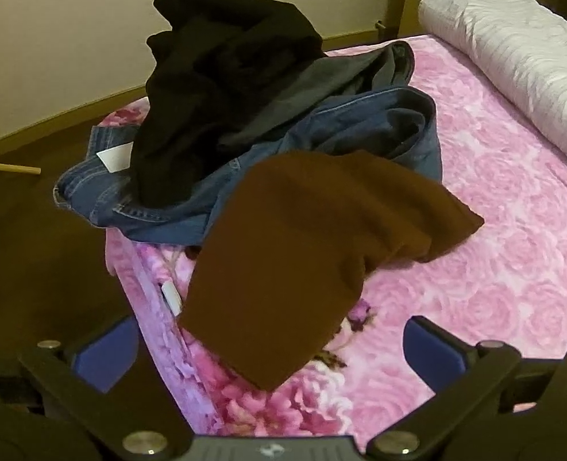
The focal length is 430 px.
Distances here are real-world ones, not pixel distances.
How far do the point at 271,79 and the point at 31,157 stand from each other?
1.250m

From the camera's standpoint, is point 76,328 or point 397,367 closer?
point 397,367

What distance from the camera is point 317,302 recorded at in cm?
52.2

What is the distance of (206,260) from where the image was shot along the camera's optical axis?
0.529 metres

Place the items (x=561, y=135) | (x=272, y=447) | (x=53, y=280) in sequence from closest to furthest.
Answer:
(x=272, y=447)
(x=561, y=135)
(x=53, y=280)

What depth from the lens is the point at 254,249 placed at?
1.738 ft

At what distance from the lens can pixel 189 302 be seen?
51.3 centimetres

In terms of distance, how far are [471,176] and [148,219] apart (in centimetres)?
59.1

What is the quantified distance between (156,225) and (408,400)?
0.400 meters

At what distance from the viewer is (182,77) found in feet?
1.556

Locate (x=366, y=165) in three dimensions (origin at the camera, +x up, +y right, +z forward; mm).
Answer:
(93, 120, 602)

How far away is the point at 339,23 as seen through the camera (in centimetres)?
196.8

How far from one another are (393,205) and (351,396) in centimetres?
27.5

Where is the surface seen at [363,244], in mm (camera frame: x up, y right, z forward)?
(-17, 104, 549)

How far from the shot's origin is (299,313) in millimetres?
511

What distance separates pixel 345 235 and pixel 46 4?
4.423 feet

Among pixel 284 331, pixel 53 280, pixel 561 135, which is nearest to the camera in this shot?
pixel 284 331

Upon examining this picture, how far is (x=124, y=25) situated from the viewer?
1410mm

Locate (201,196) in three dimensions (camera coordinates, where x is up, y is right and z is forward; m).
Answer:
(0.045, -0.109, 0.561)

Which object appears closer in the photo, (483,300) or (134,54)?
(483,300)

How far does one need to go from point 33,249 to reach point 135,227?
2.734ft

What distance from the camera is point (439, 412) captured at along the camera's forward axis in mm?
69
